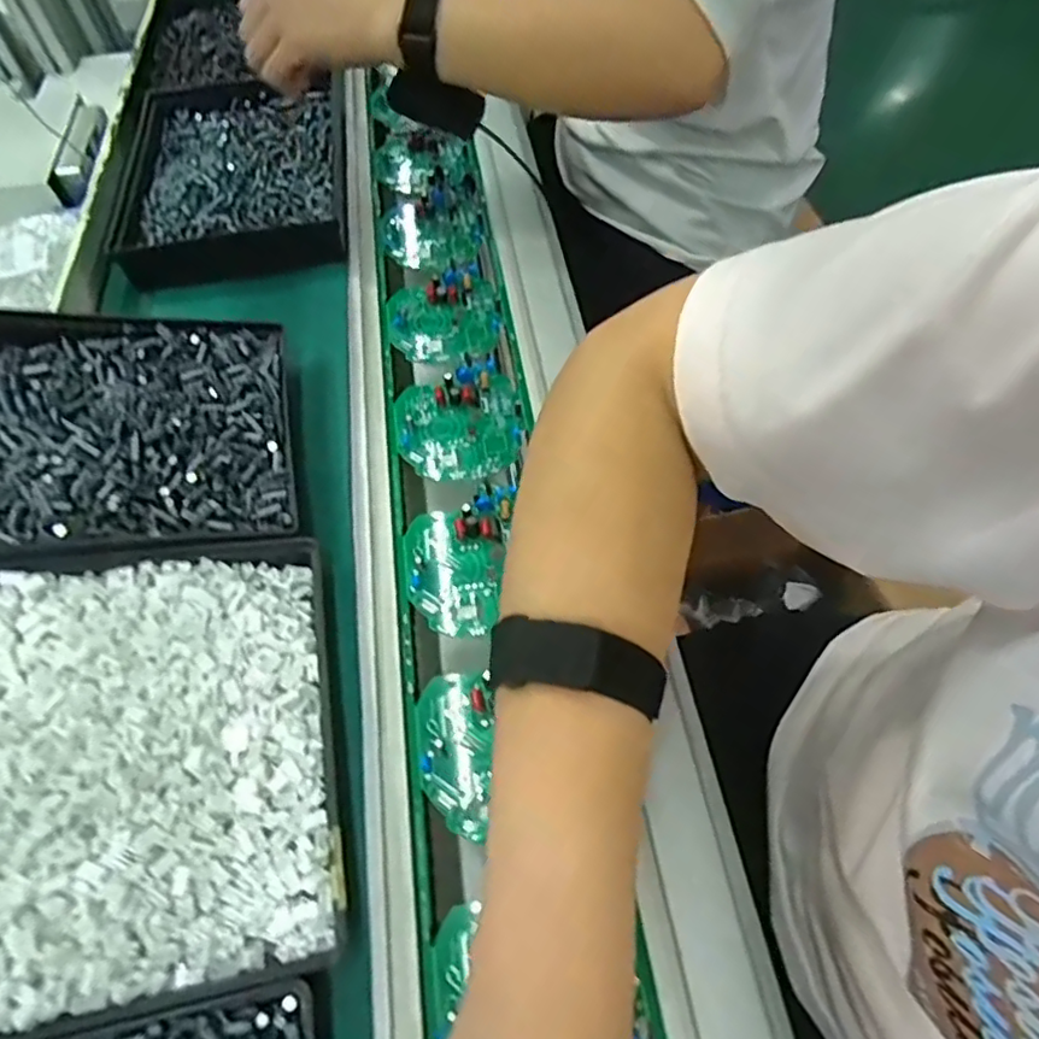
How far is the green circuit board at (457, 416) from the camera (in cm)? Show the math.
Opposite edges: (392, 421), (523, 421)
Actual size ≈ 8.6 cm
Apparent size = 523 - 392 = 131 px
Focal length ≈ 670 px
Distance = focal length * actual size / apparent size = 670 * 8.6 / 131 = 44.0 cm
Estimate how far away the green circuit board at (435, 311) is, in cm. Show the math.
Opposite edges: (384, 316), (501, 316)
Actual size ≈ 8.6 cm
Apparent size = 501 - 384 = 117 px
Distance = focal length * actual size / apparent size = 670 * 8.6 / 117 = 49.2 cm
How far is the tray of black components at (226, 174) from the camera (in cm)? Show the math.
Opposite edges: (119, 186), (345, 186)
Actual size ≈ 18.6 cm
Apparent size = 345 - 119 = 226 px
Distance = focal length * actual size / apparent size = 670 * 18.6 / 226 = 55.1 cm
